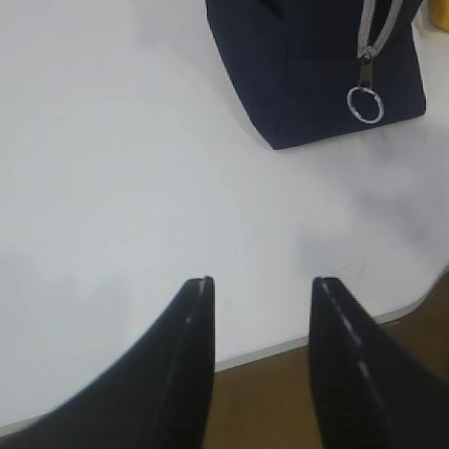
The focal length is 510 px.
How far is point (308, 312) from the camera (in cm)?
35.6
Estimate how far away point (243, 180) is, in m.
0.429
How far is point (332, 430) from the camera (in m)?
0.096
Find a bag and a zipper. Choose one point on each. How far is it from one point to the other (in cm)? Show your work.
Bag: at (309, 21), depth: about 34.3 cm
Zipper: at (368, 49), depth: about 36.1 cm
Difference in the image plane: about 4.5 cm
Depth difference = 36.1 - 34.3 = 1.8 cm
Total distance = sqrt(difference in the image plane^2 + depth difference^2) = sqrt(4.5^2 + 1.8^2) = 4.8 cm
